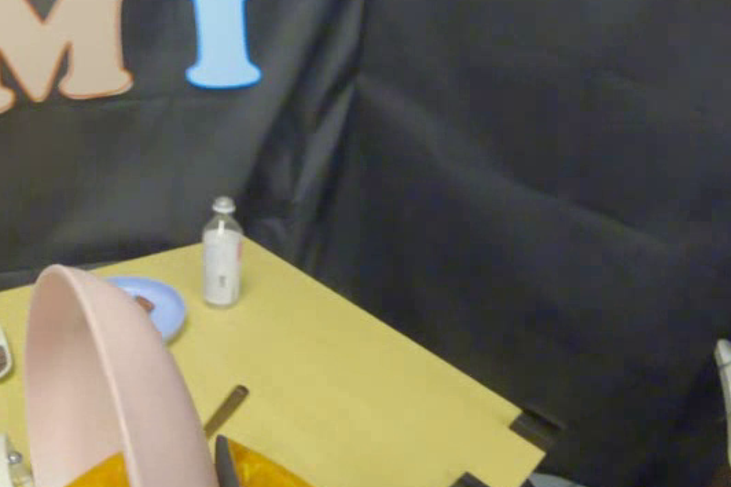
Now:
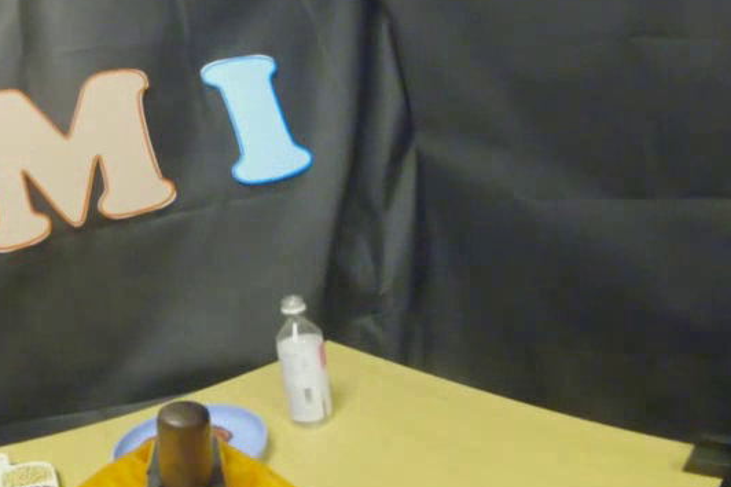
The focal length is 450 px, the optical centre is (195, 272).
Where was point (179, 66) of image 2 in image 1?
out of view
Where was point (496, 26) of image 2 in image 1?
[475, 9]
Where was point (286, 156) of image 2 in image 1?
[239, 69]
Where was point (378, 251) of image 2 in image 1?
[298, 165]
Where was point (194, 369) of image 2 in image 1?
[120, 241]
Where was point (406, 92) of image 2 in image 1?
[365, 35]
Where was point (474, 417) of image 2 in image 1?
[350, 324]
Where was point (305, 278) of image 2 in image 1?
[232, 177]
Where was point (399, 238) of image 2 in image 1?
[318, 159]
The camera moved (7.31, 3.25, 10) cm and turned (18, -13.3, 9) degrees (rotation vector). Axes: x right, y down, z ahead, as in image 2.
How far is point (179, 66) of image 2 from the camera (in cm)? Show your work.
In image 1: out of view, so can't triangulate
Depth by eye ≈ 88.1 cm
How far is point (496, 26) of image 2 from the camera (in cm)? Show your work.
In image 1: (475, 9)
Lens distortion: too large to triangulate
Depth by eye ≈ 69.5 cm
